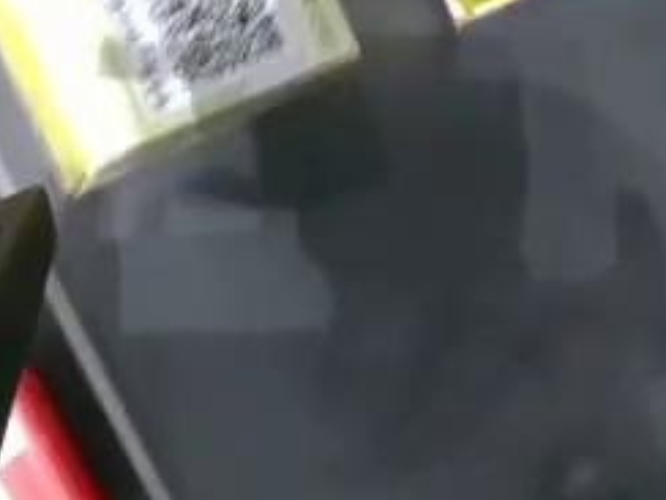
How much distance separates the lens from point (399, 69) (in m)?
0.179

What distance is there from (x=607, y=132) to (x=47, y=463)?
0.437 feet

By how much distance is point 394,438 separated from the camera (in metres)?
0.184

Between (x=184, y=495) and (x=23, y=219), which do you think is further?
(x=184, y=495)

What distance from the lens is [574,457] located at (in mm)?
196

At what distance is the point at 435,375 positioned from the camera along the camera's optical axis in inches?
7.30

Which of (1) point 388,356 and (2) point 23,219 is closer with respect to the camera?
(2) point 23,219

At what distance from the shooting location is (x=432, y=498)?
0.188 metres

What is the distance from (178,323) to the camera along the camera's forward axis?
0.170 meters

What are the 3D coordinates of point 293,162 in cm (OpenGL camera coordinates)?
(-0.8, 1.7, -17.4)

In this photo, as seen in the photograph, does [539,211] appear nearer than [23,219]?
No

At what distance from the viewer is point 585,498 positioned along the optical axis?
198mm

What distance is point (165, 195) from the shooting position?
0.549 feet

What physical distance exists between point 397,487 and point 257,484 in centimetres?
3.0

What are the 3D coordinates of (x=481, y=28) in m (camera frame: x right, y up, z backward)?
(0.031, 0.046, -0.185)

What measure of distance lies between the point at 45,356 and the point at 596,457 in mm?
119

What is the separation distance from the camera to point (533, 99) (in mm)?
189

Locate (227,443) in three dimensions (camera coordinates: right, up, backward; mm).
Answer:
(-21, -38, -174)

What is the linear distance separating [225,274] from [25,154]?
4.2 cm

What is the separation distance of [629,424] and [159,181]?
0.381 feet
